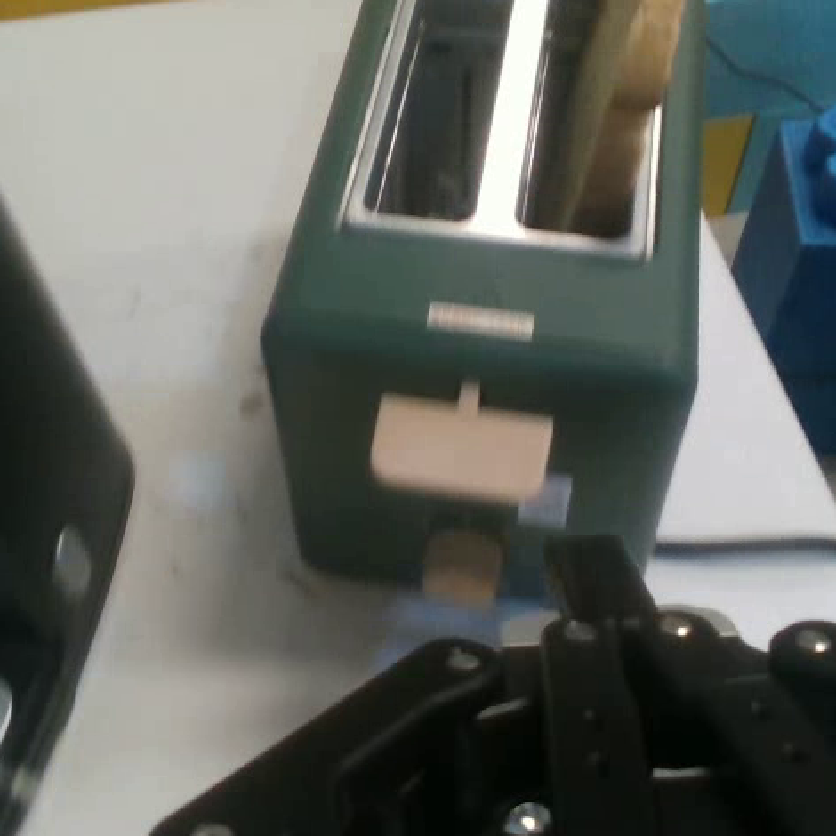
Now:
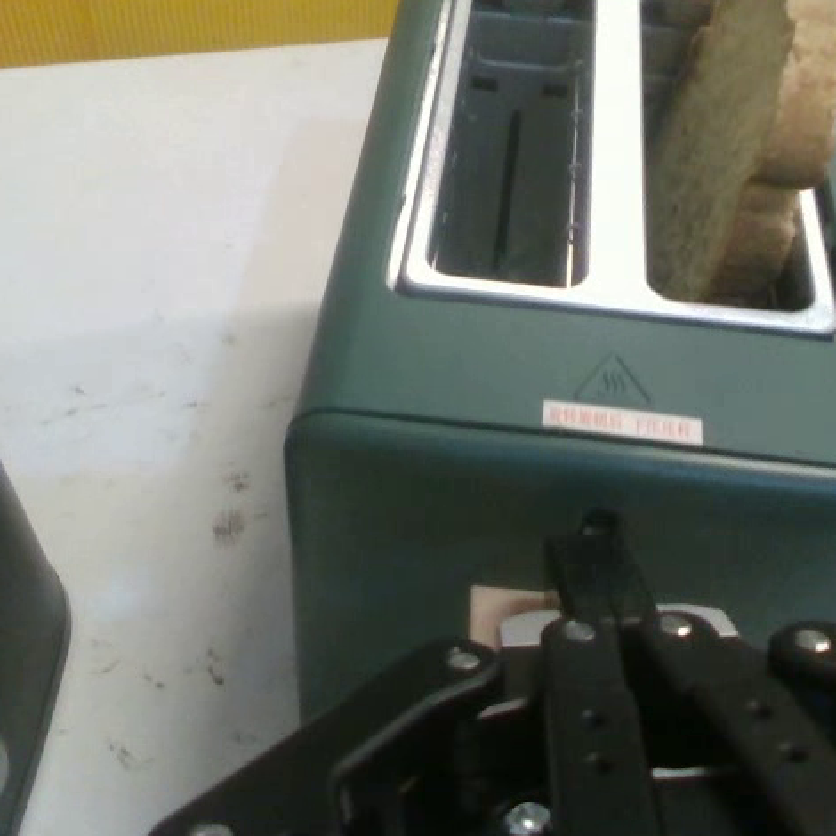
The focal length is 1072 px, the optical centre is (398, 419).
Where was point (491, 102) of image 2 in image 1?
[444, 63]
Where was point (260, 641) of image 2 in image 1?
[275, 488]
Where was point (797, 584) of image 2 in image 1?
[608, 432]
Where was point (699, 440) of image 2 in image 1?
[531, 336]
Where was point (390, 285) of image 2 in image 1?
[336, 227]
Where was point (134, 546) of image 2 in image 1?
[181, 419]
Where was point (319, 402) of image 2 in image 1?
[280, 312]
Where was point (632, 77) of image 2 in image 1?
[533, 55]
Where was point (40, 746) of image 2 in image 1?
[114, 560]
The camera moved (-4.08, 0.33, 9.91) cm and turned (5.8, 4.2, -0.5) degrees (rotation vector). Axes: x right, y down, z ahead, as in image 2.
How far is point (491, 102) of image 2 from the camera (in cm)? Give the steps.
In image 1: (444, 63)
Lens distortion: small
With the camera's turn undone = (444, 63) rotated by (-5.8, -4.2, 0.5) degrees = (368, 180)
Disparity in x = 368 - 491 = -123 px
Pixels from centre = 368 - 398 = -30 px
Depth = (focal length · move right - pixels from centre · move ahead) / disparity = (1072 · (-4.08) - (-30) · 9.91) / (-123) = (-4373.76 - (-297.3)) / (-123) = -4076.46 / (-123) = 33.1 cm
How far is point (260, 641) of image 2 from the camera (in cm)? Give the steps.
In image 1: (275, 488)
Lens distortion: small
With the camera's turn undone = (275, 488) rotated by (-5.8, -4.2, 0.5) degrees = (191, 598)
Disparity in x = 191 - 260 = -69 px
Pixels from centre = 191 - 398 = -207 px
Depth = (focal length · move right - pixels from centre · move ahead) / disparity = (1072 · (-4.08) - (-207) · 9.91) / (-69) = (-4373.76 - (-2051.37)) / (-69) = -2322.39 / (-69) = 33.7 cm
